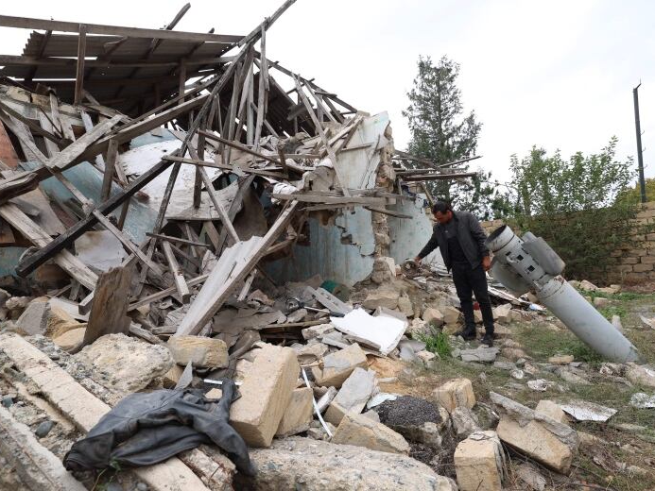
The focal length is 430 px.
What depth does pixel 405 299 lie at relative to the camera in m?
6.22

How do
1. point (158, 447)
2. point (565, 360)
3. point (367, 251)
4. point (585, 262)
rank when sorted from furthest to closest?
1. point (585, 262)
2. point (367, 251)
3. point (565, 360)
4. point (158, 447)

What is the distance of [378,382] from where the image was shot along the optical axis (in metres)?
3.71

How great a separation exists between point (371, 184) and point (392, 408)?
4525 millimetres

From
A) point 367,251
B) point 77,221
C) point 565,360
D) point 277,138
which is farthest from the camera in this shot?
point 277,138

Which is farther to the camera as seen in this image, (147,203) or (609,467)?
(147,203)

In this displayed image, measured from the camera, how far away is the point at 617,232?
10.2 metres

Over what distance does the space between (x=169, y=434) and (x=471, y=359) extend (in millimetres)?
3477

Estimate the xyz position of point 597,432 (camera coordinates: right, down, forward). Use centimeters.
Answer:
(191, 133, 297)

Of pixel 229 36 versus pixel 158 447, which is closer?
pixel 158 447

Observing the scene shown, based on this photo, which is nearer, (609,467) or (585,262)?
(609,467)

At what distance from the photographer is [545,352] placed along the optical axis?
16.1 feet

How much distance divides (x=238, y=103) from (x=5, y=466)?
788 cm

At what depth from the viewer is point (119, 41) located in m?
6.69

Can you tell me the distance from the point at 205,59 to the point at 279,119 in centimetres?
243

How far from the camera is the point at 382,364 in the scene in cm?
418

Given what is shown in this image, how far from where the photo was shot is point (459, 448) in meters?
2.46

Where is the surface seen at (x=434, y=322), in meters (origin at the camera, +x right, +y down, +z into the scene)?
(1.47, 1.06, 5.85)

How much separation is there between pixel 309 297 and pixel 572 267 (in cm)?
781

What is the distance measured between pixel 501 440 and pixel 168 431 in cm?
206

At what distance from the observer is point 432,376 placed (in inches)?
156

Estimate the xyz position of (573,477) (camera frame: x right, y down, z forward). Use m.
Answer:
(1.46, 1.37, 2.49)

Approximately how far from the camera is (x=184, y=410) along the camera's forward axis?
6.60 feet
